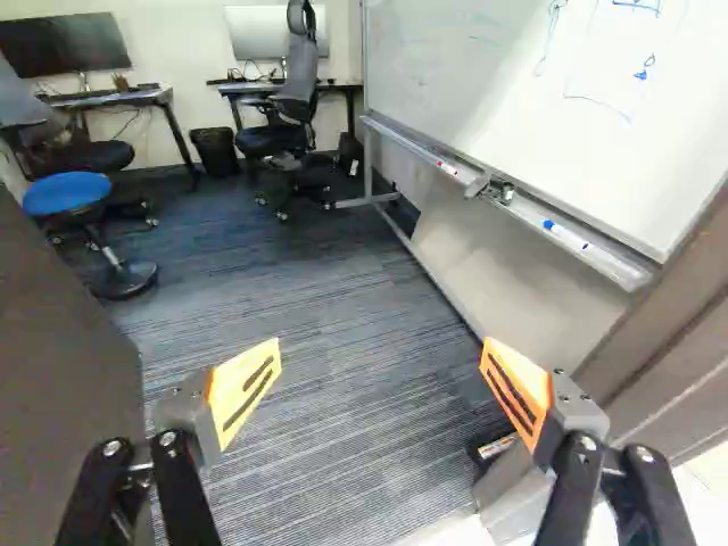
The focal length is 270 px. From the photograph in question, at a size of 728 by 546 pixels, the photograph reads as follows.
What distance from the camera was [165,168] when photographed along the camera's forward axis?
8.951 feet

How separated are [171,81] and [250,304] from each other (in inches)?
93.46

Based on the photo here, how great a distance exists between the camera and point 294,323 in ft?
4.347

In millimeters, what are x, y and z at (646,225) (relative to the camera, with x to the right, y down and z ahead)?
(547, -117, 531)

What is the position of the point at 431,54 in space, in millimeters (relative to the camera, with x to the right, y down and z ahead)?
(222, -884, 1028)

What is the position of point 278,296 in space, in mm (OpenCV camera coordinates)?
(-517, 67, 1466)

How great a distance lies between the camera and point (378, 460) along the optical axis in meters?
0.894

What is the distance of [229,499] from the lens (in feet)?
2.648

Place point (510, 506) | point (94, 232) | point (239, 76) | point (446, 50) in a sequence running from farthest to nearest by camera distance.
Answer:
point (239, 76) → point (94, 232) → point (446, 50) → point (510, 506)

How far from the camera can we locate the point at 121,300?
1402 mm

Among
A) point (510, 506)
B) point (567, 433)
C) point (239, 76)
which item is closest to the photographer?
point (567, 433)

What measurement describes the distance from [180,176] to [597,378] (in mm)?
3545

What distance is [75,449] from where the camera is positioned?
59.7cm

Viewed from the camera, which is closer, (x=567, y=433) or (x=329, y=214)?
(x=567, y=433)

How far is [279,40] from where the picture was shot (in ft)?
7.613

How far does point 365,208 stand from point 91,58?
7.912 ft

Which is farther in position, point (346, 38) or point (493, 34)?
point (346, 38)

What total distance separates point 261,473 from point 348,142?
2767 mm

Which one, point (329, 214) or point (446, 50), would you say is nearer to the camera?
point (446, 50)

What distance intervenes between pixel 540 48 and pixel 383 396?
115.0 cm

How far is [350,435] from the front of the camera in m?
0.950

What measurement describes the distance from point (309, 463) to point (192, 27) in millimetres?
3230

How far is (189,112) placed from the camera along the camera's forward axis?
8.189ft
